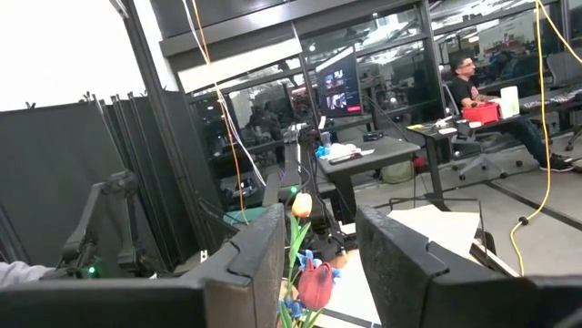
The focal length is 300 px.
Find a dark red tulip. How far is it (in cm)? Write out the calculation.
Pixel: (316, 281)
Endpoints: (310, 309), (319, 265)
Size in the image = sqrt((319 - 310)^2 + (309 - 265)^2) = 45 px
Actual size ≈ 4.4 cm
Depth = focal length * actual size / size in the image = 300 * 4.4 / 45 = 29.3 cm
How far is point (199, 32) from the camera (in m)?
3.38
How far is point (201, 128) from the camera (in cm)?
362.0
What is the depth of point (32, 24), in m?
2.29
